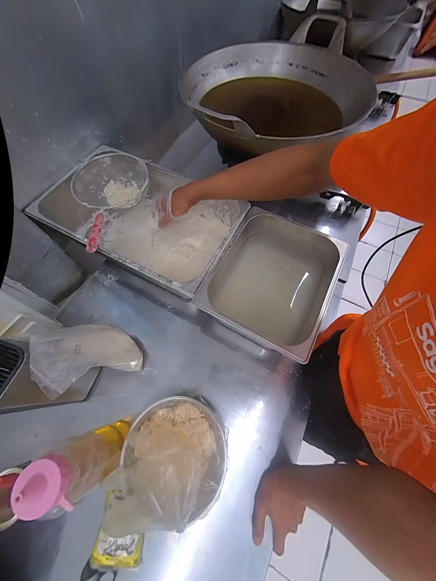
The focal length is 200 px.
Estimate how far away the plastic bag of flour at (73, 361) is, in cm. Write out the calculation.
Edge pixels: (30, 376), (135, 341)
Actual size: about 22.9 cm
Apparent size = sqrt((135 - 30)^2 + (376 - 341)^2) = 111 px
Depth = focal length * actual size / apparent size = 200 * 22.9 / 111 = 41.3 cm
